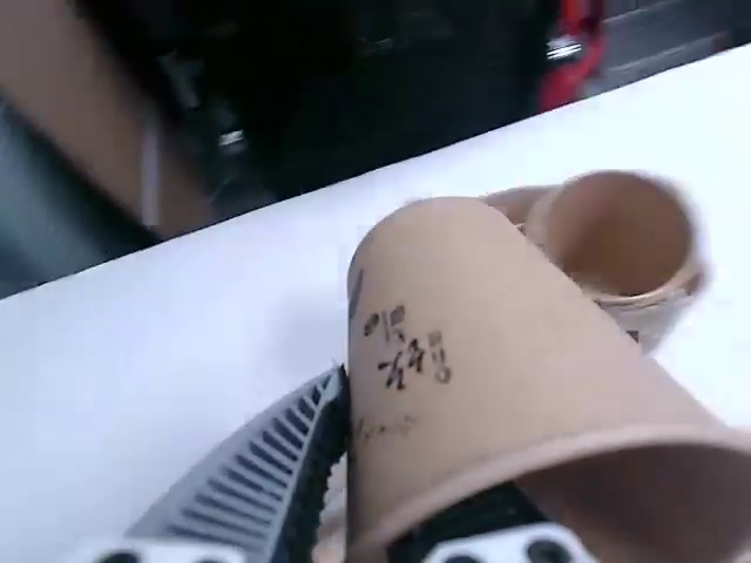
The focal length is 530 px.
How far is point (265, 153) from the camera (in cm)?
71.2
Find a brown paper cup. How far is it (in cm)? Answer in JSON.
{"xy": [616, 229], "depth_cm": 29.3}
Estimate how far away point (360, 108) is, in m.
0.67
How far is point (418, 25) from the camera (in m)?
0.60
